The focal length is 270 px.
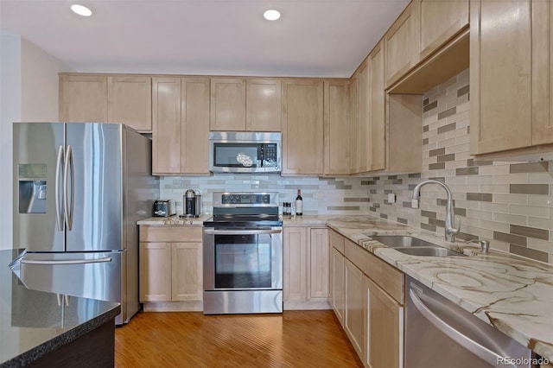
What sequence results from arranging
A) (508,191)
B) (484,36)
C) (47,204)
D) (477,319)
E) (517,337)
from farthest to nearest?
(47,204)
(508,191)
(484,36)
(477,319)
(517,337)

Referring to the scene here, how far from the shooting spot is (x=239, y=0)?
196 cm

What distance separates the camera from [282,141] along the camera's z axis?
310 centimetres

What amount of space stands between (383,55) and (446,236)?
4.78 feet

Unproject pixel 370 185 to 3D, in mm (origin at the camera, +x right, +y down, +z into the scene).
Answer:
(1146, 16, 3354)

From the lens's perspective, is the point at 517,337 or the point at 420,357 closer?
the point at 517,337

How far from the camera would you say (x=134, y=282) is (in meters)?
2.69

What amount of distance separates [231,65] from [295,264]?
2246 millimetres

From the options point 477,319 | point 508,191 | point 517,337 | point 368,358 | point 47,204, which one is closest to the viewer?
point 517,337

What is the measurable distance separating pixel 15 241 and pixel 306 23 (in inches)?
122

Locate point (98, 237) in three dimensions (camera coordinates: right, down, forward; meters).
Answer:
(-1.59, 0.47, 2.45)

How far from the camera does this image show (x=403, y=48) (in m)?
1.87

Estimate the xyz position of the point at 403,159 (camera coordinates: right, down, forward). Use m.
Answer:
(1.02, -0.20, 2.22)

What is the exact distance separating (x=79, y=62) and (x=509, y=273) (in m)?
3.95

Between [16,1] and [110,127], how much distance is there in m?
1.03

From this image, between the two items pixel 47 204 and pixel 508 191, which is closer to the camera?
pixel 508 191

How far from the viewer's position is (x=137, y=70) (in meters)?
3.10

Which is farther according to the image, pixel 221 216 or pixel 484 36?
pixel 221 216

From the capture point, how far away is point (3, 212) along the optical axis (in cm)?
249

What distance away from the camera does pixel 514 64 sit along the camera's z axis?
1.03m

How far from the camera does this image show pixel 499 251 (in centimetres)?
149

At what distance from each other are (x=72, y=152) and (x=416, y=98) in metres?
2.97

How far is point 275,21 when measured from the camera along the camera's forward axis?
86.9 inches
